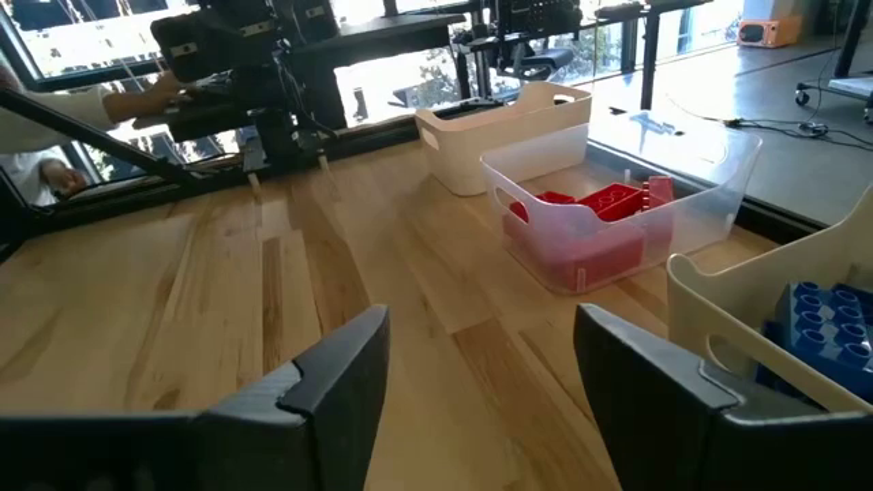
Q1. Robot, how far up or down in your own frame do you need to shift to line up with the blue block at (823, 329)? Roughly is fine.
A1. Down: 6 centimetres

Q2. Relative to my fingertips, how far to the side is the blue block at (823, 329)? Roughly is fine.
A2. Right: 18 centimetres

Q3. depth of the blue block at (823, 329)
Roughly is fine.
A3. About 22 centimetres

